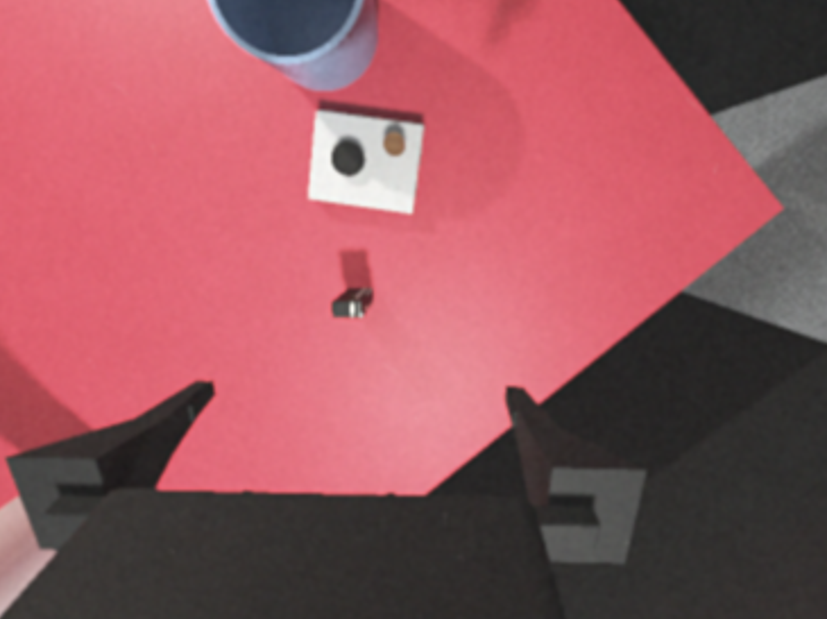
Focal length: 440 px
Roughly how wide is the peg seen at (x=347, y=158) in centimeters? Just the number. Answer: 2.9
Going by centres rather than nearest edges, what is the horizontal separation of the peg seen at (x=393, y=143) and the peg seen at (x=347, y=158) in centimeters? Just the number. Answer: 4.2
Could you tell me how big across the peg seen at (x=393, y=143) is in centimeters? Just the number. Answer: 1.8
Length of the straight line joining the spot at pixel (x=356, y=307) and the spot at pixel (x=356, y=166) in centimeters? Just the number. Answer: 12.1
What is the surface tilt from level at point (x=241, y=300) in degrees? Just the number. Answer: 0
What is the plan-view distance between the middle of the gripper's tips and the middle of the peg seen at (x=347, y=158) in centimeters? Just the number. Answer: 12.1
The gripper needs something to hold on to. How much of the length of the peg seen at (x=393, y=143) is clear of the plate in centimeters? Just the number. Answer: 1.3
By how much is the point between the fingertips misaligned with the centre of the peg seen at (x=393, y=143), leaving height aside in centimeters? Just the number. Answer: 12.0
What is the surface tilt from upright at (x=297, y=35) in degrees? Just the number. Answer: 90
